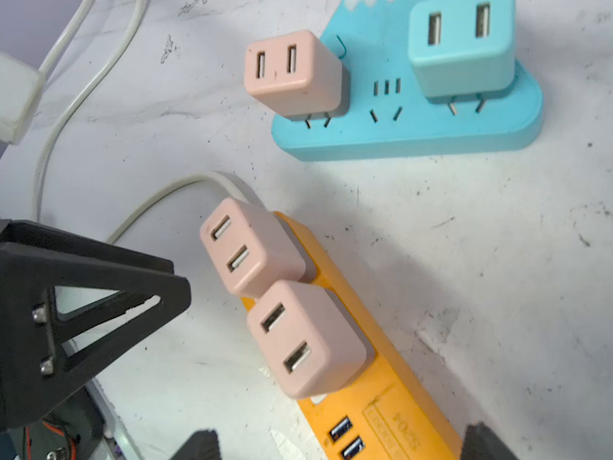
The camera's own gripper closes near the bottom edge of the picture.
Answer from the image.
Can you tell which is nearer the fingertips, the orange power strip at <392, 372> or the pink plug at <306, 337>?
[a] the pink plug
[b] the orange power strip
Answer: [a] the pink plug
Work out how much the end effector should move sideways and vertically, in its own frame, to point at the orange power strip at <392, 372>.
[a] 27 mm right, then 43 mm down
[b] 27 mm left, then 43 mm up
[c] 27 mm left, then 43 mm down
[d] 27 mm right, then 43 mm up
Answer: [a] 27 mm right, then 43 mm down
